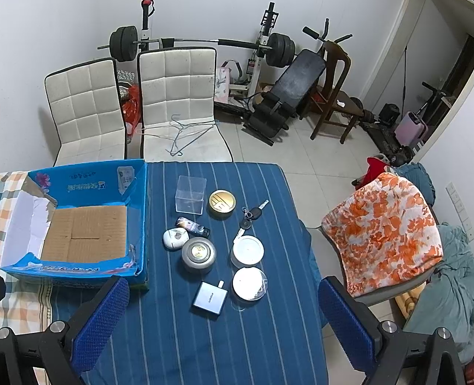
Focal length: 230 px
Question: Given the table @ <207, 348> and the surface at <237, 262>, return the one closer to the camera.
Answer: the table @ <207, 348>

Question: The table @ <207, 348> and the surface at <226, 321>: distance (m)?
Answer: 0.069 meters

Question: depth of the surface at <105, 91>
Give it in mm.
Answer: 928 millimeters

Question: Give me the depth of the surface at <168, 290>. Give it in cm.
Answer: 41.8 centimeters

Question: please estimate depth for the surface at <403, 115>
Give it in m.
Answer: 2.594 meters

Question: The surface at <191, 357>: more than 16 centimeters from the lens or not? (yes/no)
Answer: yes

